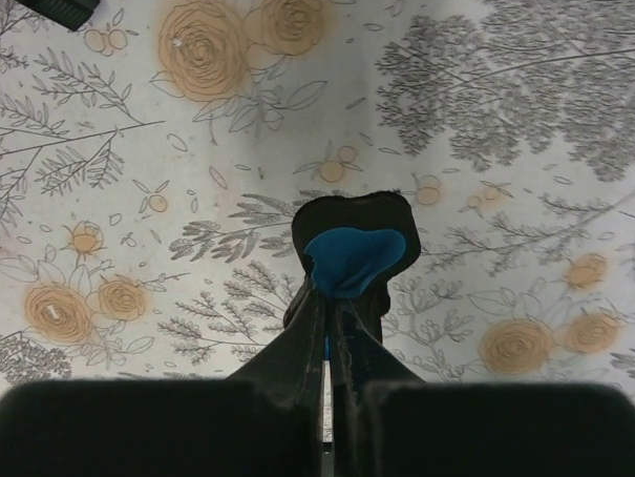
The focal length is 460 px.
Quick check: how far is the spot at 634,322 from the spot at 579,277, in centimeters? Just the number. 4
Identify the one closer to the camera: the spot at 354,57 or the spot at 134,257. spot at 354,57
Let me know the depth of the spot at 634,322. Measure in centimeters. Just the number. 24
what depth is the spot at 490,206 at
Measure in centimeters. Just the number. 22
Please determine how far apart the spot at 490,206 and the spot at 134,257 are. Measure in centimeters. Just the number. 18
